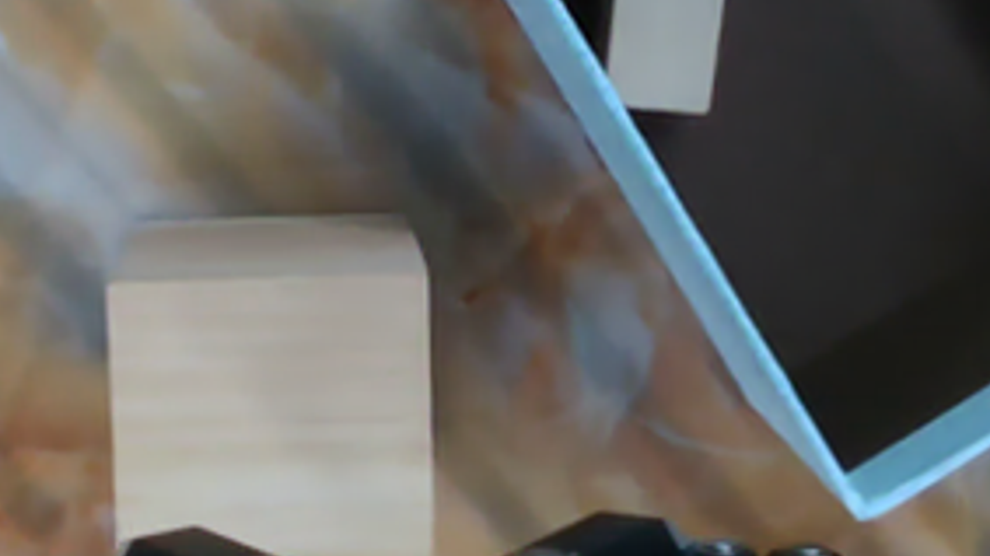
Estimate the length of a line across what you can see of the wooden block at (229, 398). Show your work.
True size: about 5.8 cm
Edge pixels: (114, 401), (429, 395)
Apparent size = sqrt((429 - 114)^2 + (401 - 395)^2) = 315 px
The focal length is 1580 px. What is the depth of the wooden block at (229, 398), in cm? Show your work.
Distance from the camera = focal length * true size / apparent size = 1580 * 5.8 / 315 = 29.1 cm
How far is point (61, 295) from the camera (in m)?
0.348
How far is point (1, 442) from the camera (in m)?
0.352
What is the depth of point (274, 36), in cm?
34.4
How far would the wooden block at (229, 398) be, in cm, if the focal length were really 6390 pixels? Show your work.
Distance from the camera = focal length * true size / apparent size = 6390 * 5.8 / 315 = 117.7 cm
